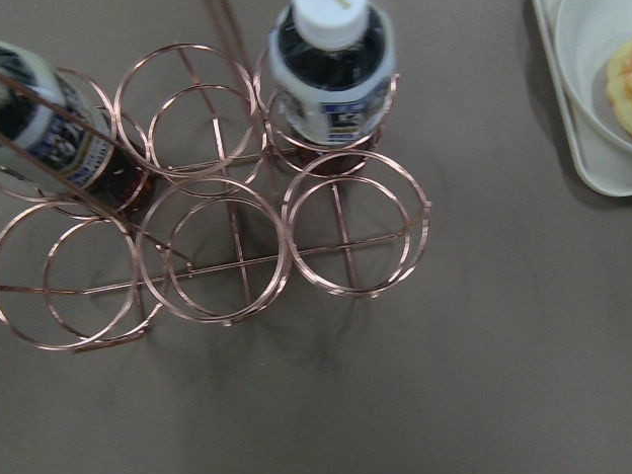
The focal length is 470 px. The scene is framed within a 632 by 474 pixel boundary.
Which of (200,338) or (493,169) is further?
(493,169)

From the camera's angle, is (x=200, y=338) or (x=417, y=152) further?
(x=417, y=152)

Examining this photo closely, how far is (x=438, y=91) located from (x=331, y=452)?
0.985ft

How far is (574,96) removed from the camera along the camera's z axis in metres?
0.389

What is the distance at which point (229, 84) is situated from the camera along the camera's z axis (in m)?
0.388

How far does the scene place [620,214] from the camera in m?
0.389

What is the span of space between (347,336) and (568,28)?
0.323 meters

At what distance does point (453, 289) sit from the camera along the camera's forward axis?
1.225 ft

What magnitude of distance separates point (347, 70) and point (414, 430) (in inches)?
10.47

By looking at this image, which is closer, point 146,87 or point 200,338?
point 200,338

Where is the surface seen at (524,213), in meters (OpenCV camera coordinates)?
(0.170, -0.019, 0.385)

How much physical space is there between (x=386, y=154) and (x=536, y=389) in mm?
220

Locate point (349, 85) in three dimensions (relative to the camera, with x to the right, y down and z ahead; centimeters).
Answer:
(1.8, -8.1, 25.2)

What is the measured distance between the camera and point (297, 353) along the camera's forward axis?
361mm

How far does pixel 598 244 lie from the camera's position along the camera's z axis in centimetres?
38.4

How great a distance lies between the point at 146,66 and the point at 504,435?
0.407 metres

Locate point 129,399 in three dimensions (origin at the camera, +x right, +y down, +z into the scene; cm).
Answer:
(-13.9, 12.1, 35.0)

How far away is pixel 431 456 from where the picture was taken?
355mm

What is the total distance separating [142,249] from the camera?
0.362m

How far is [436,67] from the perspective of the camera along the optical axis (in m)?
0.398

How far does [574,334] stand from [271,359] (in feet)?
0.789
